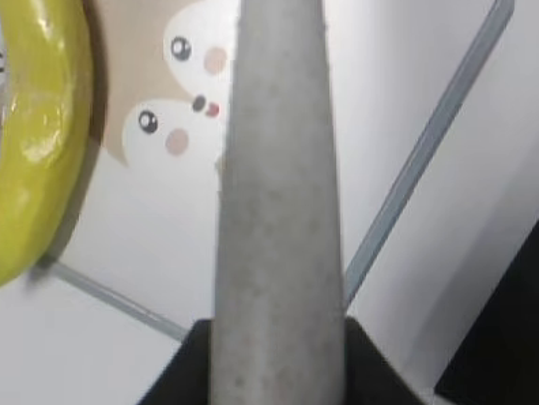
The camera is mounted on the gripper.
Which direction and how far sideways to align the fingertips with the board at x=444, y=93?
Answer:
78 millimetres right.
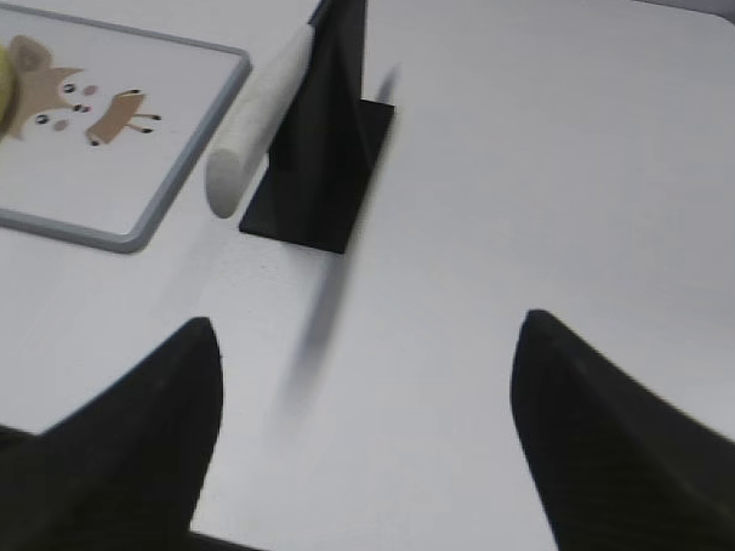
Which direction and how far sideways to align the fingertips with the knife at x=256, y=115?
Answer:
51 millimetres left.
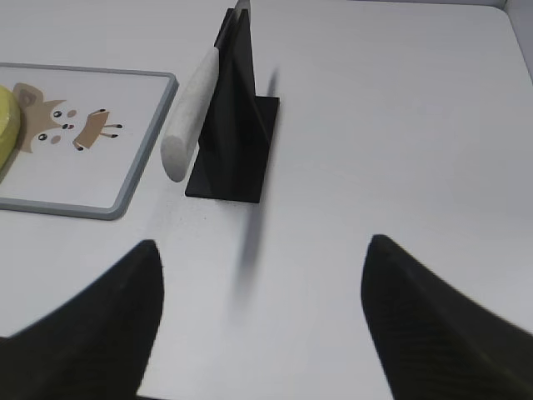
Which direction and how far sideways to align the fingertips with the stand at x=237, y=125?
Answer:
21 millimetres left.
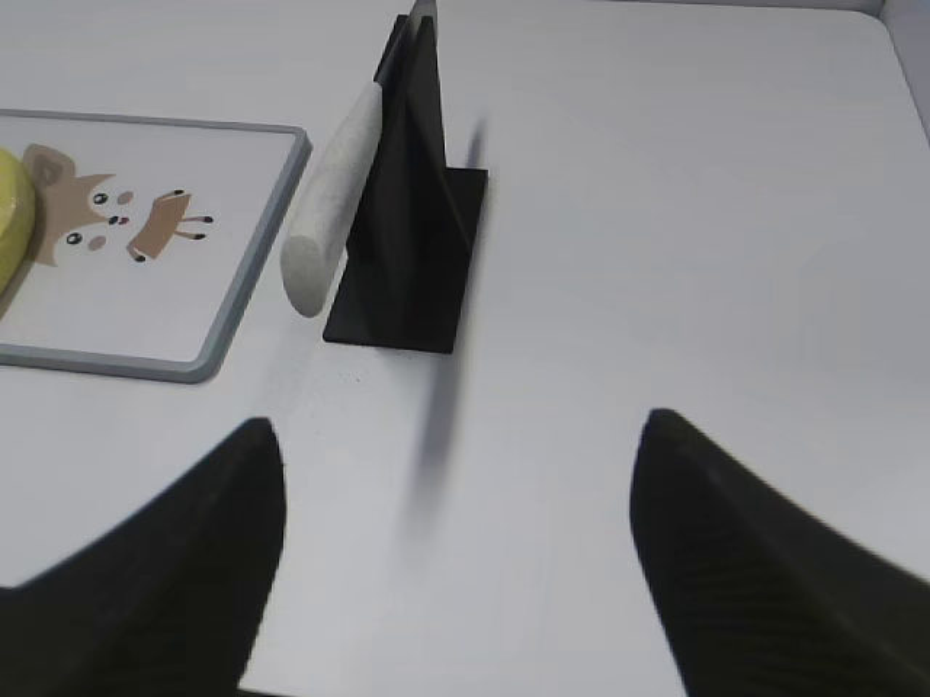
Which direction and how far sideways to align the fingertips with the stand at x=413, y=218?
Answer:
22 millimetres left.
